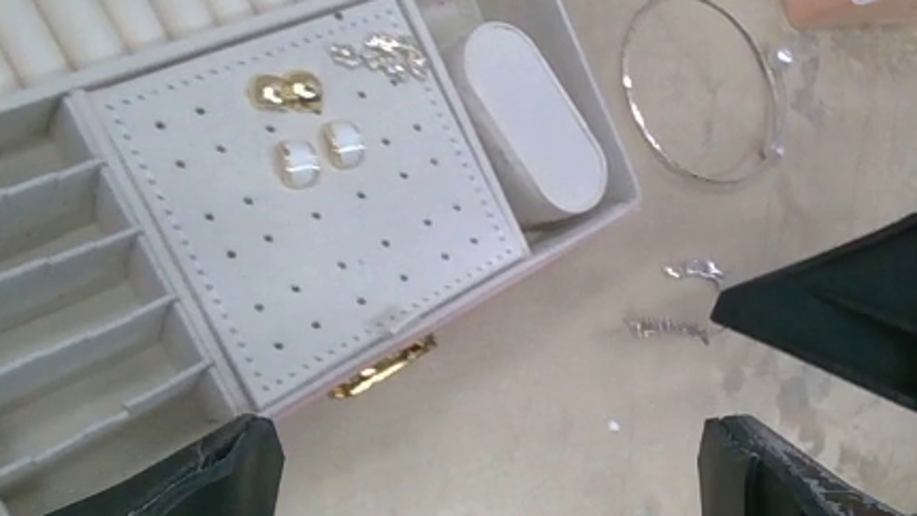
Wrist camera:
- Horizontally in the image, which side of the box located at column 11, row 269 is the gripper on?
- right
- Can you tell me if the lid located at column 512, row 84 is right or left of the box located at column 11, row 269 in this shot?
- right
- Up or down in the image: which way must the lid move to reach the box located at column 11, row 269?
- down
